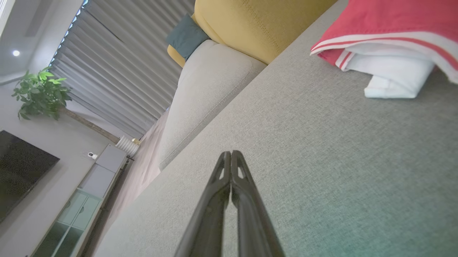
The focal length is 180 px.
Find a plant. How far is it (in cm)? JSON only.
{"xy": [39, 92], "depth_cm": 247.1}
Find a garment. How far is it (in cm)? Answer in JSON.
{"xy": [390, 39], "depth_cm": 12.6}
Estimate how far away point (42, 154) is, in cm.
230.1
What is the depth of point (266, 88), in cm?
29.3
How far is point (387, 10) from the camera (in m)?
0.135
